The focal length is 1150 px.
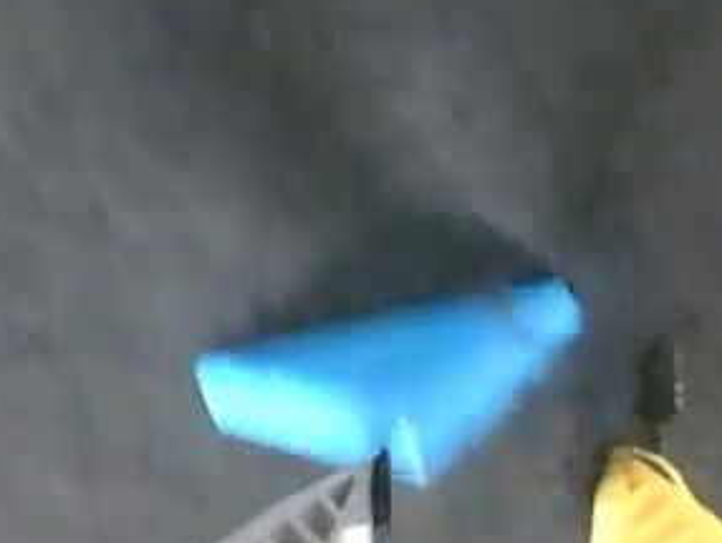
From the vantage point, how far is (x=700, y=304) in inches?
6.10

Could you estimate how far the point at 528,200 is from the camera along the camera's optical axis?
0.143 m

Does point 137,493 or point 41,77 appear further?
point 137,493

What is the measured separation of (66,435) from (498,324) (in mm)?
59

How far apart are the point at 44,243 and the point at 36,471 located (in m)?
0.035

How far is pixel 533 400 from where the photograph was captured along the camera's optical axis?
16.0cm

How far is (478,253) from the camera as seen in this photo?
14.6cm

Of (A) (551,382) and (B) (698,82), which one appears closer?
(B) (698,82)

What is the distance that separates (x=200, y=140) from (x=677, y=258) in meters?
0.064

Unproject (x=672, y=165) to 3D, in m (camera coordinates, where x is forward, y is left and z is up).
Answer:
(0.144, -0.039, 0.013)

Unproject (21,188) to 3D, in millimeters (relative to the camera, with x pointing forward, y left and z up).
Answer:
(136, 39, 9)

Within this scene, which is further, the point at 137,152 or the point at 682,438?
the point at 682,438

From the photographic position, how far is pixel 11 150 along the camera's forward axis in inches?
5.24

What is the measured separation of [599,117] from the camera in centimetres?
13.9

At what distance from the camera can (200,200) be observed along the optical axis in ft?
0.455

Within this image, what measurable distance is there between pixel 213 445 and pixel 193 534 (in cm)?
1.6

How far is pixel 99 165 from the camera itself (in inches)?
5.32

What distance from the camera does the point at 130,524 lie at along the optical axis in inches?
6.38

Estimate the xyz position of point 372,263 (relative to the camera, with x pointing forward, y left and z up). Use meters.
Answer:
(0.145, -0.001, 0.001)

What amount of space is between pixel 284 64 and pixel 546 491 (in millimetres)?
76

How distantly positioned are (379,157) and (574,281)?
0.032 meters
